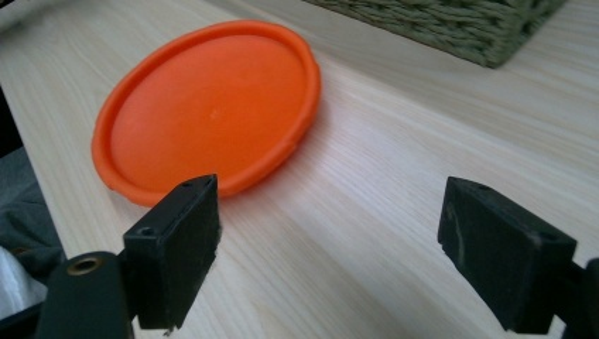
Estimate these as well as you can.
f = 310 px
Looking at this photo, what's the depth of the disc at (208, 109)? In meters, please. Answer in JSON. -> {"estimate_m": 0.210}
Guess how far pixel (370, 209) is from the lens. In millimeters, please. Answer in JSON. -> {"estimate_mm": 148}
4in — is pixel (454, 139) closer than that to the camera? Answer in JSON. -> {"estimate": false}
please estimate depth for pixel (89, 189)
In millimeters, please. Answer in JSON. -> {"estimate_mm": 205}
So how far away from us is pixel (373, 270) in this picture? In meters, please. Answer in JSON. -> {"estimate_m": 0.133}
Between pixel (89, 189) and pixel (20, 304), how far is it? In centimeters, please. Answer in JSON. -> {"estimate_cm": 13.1}
